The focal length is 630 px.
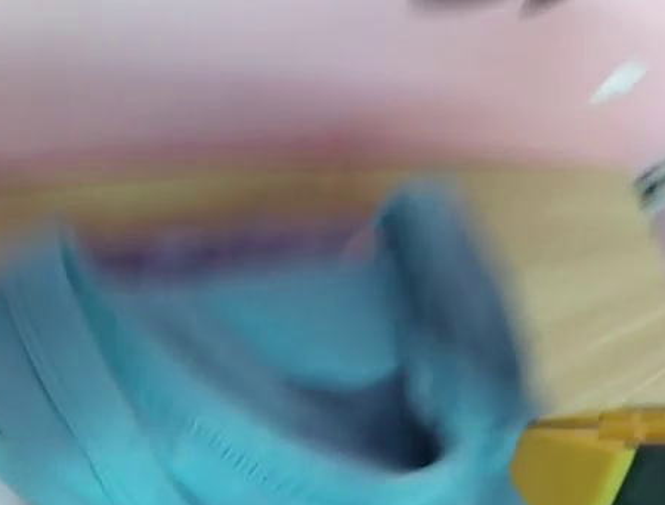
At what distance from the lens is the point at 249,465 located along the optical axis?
0.593 ft

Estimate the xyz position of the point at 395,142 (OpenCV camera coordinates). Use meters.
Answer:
(0.037, -0.066, 0.368)

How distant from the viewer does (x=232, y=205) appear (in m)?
0.312

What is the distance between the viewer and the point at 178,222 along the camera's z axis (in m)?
0.292

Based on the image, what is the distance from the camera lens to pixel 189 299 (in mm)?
221

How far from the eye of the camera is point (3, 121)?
0.746ft

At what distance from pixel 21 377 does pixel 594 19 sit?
0.312m

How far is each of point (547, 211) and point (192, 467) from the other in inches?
13.89

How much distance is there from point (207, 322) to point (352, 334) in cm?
5.7

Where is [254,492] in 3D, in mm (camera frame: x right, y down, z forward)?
(-24, 73, 180)

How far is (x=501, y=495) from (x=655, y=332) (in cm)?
31.7

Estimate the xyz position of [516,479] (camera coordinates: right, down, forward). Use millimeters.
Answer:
(52, 63, 161)

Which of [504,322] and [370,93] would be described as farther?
[370,93]

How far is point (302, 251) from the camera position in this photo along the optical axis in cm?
30.4

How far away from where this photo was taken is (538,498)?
151mm

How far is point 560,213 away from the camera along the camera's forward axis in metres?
0.457

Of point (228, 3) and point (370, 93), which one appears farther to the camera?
point (370, 93)

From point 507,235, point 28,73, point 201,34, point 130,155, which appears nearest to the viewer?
point 28,73

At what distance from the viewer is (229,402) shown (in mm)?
184

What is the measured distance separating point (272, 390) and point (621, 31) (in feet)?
0.905

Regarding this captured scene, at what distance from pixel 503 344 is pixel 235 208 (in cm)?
14.8

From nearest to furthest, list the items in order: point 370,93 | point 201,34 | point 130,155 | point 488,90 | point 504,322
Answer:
point 201,34
point 504,322
point 130,155
point 370,93
point 488,90
